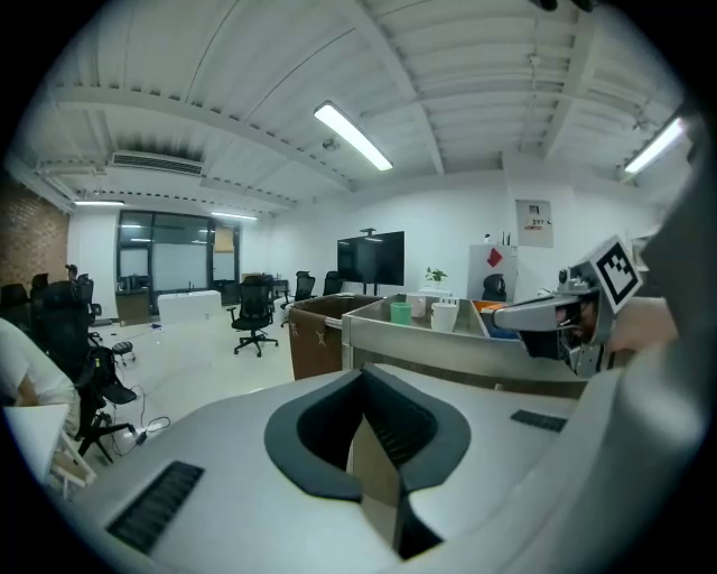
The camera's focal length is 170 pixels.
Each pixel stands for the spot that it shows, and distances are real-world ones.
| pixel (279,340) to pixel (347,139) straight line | 2.826 m. |
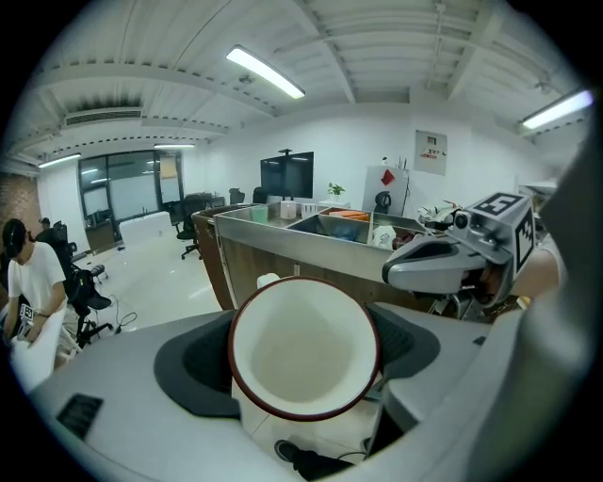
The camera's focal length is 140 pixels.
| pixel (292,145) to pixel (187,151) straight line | 3.715 m. |
